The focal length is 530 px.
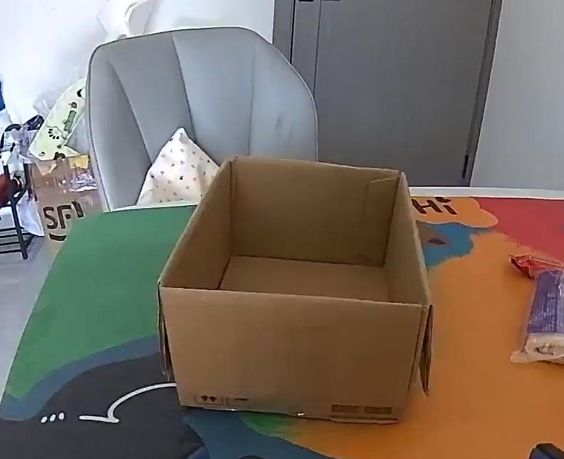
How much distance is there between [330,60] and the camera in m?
1.895

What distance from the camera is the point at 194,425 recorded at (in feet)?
1.032

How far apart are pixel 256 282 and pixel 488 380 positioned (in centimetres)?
20.2

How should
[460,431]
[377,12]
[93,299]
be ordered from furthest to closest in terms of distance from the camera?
[377,12], [93,299], [460,431]

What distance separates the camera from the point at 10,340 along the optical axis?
1.492m

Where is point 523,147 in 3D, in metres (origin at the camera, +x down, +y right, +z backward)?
(-0.313, 0.831, -1.725)

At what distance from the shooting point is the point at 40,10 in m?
1.671

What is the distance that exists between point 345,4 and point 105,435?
1794 mm

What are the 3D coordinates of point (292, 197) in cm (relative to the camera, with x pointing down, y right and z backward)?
(-2.7, 0.8, -44.8)

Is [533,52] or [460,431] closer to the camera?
[460,431]

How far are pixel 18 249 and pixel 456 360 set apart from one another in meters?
1.957

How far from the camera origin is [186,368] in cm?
30.2

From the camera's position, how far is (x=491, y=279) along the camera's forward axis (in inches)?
18.48

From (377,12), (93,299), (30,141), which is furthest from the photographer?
(377,12)

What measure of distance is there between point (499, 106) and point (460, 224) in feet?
4.998

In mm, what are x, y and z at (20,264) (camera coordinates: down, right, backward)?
(91, -1013, -1871)

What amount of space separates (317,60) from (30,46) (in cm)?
106.5

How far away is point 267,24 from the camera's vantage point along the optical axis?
1814 mm

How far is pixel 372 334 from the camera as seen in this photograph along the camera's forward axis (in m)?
0.273

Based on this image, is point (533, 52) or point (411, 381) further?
point (533, 52)

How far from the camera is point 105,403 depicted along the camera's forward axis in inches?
13.07

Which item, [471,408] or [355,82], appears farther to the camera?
[355,82]

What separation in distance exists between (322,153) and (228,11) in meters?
0.663
